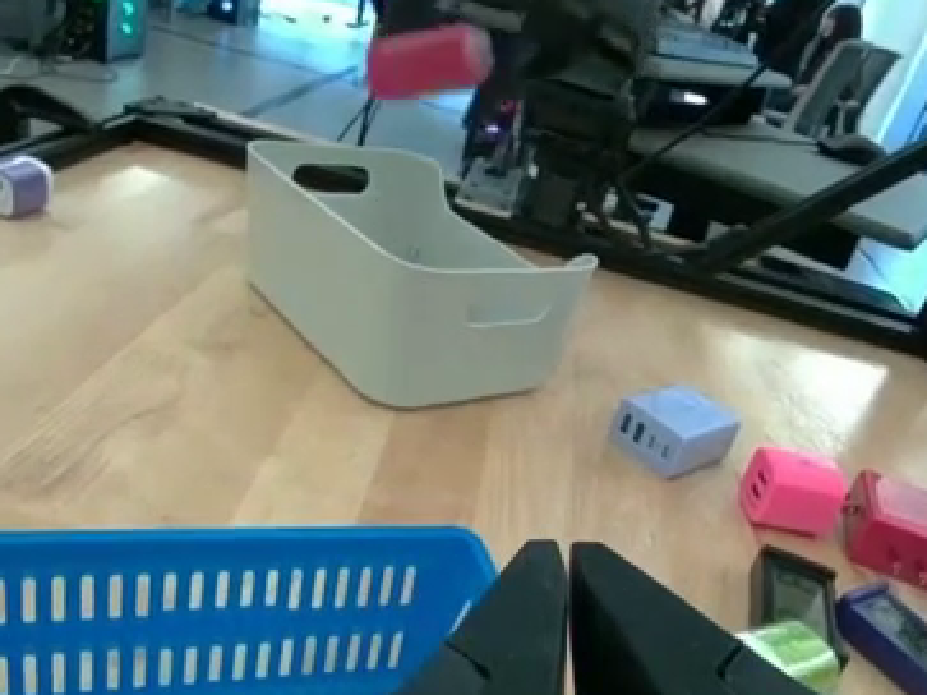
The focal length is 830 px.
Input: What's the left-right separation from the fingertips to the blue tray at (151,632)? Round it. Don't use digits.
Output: left: four inches
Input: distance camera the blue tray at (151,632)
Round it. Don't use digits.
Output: nine inches
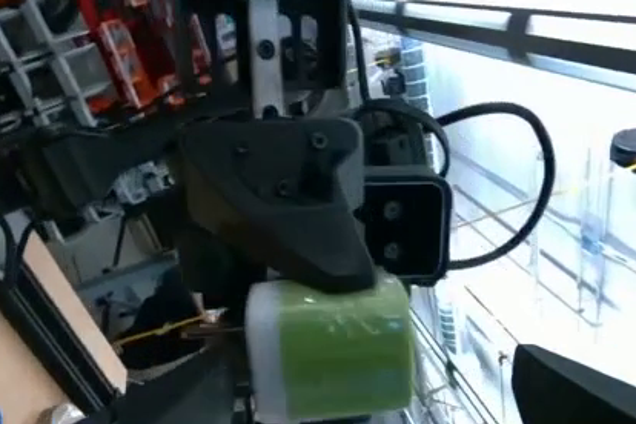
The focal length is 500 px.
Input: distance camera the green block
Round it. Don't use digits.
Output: four inches
